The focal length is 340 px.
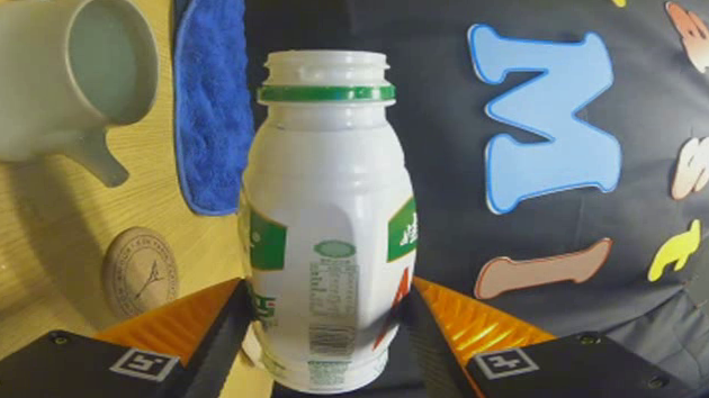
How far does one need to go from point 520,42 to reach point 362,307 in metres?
0.558

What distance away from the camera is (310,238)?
0.097 metres

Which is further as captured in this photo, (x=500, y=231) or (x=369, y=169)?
(x=500, y=231)

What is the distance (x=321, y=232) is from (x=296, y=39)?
43.7 cm

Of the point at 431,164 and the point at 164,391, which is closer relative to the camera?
the point at 164,391

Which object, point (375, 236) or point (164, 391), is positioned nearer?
point (164, 391)

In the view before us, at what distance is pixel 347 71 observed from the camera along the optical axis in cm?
8.9

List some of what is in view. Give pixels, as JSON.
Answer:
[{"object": "water bottle", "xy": [329, 214]}]

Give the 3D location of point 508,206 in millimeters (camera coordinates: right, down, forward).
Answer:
(270, 19, 547)

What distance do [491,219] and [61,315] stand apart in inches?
22.98

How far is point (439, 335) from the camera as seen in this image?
100 millimetres

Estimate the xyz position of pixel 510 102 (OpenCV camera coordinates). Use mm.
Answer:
(262, -169, 490)

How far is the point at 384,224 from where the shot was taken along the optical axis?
100 mm

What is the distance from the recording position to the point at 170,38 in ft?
0.709

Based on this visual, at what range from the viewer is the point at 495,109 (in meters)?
0.492

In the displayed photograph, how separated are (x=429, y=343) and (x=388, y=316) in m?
0.023

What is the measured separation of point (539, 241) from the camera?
1.903 ft

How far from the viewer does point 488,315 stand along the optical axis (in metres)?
0.110
